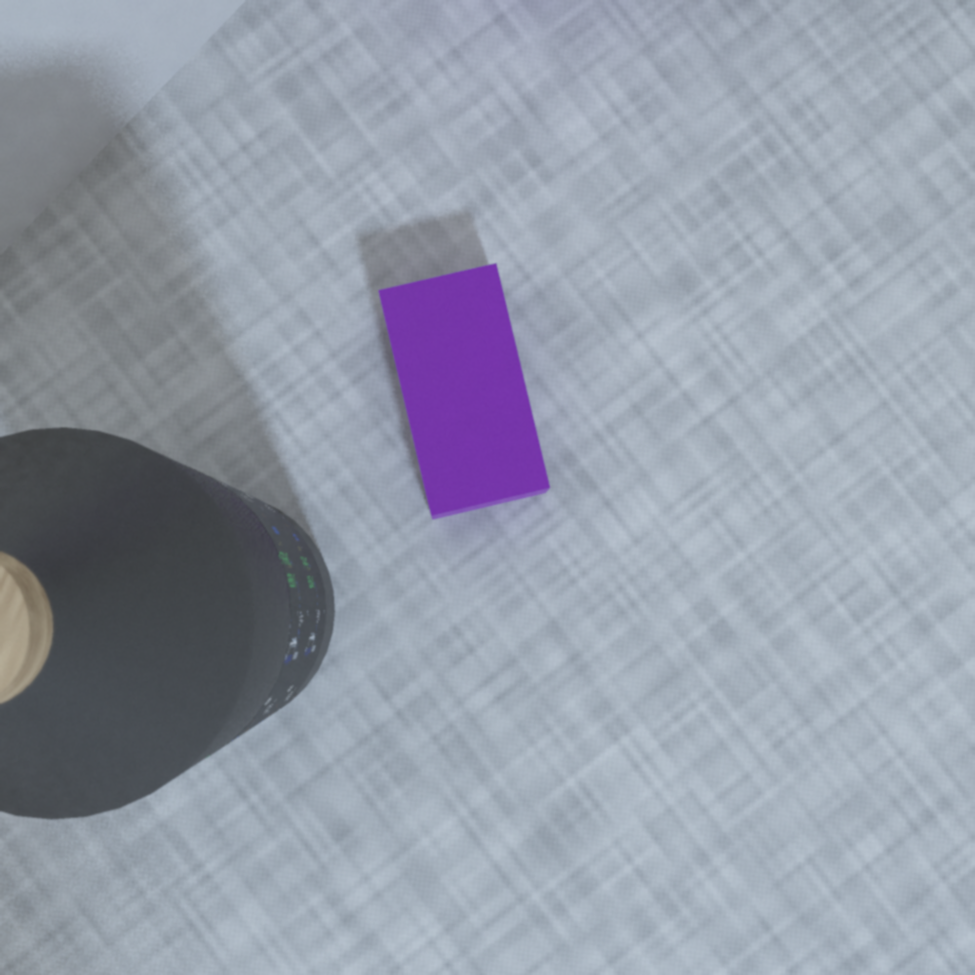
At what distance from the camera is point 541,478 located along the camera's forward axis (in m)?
0.557

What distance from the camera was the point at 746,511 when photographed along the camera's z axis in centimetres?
58.8

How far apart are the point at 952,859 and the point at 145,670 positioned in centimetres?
37.2

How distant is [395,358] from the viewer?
22.02 inches

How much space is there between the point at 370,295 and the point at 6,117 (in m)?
0.147

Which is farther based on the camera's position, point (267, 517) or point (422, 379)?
point (422, 379)

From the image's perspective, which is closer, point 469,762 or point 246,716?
point 246,716

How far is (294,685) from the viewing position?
50.5cm

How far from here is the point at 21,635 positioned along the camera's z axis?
0.272 m

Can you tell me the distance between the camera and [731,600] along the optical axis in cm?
58.6

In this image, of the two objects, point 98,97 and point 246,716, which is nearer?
point 246,716

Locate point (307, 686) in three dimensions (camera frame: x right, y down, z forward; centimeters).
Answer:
(-6.7, 7.4, 58.1)

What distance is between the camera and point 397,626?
58.3cm

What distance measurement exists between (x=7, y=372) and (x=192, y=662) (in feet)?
0.957

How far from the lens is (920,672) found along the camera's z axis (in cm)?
58.6

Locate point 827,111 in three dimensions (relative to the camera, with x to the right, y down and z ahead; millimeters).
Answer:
(131, -145, 599)

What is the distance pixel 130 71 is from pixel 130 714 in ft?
1.032

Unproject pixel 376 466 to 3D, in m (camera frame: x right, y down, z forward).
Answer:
(-0.042, -0.008, 0.587)

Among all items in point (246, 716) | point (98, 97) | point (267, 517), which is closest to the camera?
point (246, 716)

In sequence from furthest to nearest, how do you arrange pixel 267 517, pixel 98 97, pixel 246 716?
pixel 98 97 → pixel 267 517 → pixel 246 716

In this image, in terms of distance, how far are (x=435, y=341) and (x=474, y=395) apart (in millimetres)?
24

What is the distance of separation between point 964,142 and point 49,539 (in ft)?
1.390

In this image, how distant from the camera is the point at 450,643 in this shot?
58.3cm
